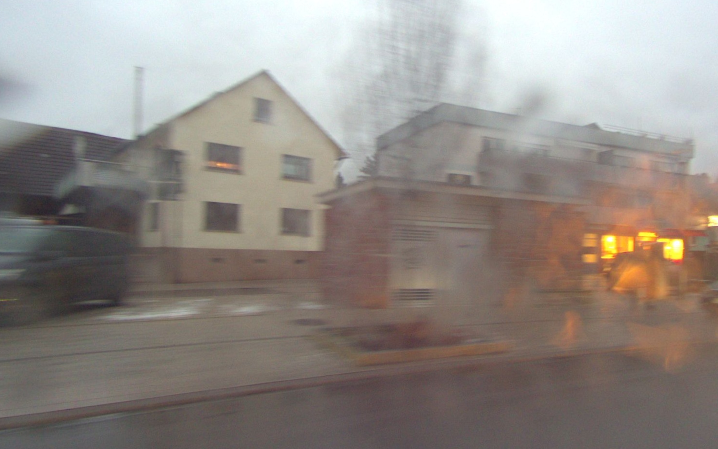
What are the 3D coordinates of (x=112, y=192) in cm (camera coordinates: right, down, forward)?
(-1330, -164, 2615)

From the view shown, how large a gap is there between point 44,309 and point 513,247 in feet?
36.5

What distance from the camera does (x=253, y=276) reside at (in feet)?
76.7

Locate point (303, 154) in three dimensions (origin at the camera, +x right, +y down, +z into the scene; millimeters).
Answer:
(-2905, -3530, 25427)

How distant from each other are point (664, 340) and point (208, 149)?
64.5 feet

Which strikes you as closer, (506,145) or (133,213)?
(133,213)

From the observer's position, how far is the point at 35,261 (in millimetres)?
9100

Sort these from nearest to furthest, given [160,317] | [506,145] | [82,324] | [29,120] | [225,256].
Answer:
[82,324] < [160,317] < [225,256] < [506,145] < [29,120]

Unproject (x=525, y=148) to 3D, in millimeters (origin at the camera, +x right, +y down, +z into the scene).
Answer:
(10677, -4655, 30517)

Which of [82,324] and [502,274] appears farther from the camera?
[502,274]

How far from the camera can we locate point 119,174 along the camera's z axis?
920 inches

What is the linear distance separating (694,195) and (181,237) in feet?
75.6

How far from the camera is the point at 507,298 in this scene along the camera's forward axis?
40.3ft

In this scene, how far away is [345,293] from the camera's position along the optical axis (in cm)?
1272

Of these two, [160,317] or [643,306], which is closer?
[160,317]

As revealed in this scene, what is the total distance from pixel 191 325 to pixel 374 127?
178 inches

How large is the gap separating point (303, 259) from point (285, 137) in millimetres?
6104

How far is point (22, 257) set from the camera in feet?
28.7

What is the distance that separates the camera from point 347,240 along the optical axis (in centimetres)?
1281

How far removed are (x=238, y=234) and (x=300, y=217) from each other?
3096mm

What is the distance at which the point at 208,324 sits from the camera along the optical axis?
8.29 meters

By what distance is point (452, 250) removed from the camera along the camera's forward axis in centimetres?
1236

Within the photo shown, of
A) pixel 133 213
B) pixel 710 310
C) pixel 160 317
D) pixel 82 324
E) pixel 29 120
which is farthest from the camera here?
pixel 29 120
